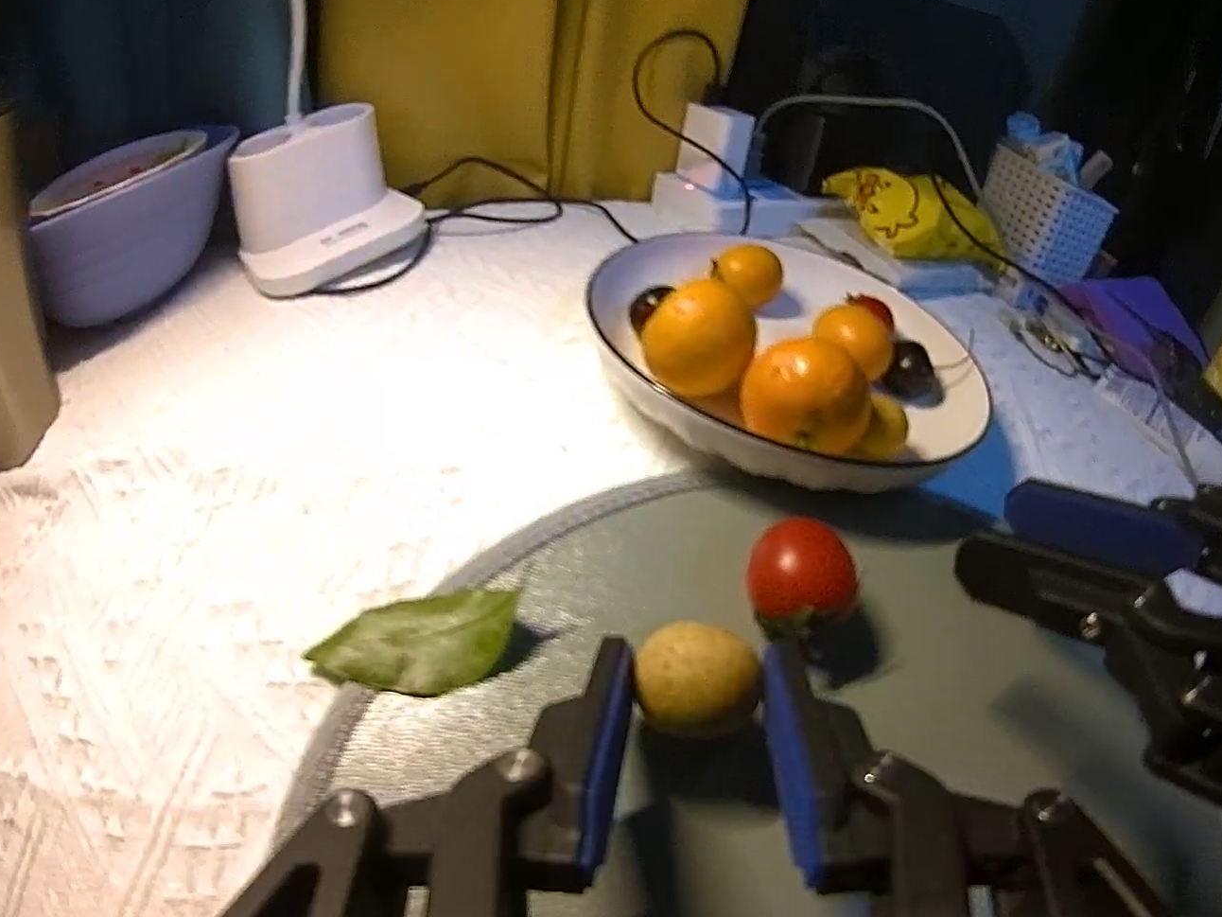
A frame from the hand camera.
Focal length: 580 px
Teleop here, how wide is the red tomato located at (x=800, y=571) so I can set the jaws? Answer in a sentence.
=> It measures about 0.029 m.
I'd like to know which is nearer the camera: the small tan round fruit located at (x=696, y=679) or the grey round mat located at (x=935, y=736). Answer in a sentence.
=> The small tan round fruit is closest.
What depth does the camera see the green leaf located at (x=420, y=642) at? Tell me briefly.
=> Looks like 0.130 m.
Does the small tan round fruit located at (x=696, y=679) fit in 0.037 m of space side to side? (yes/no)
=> yes
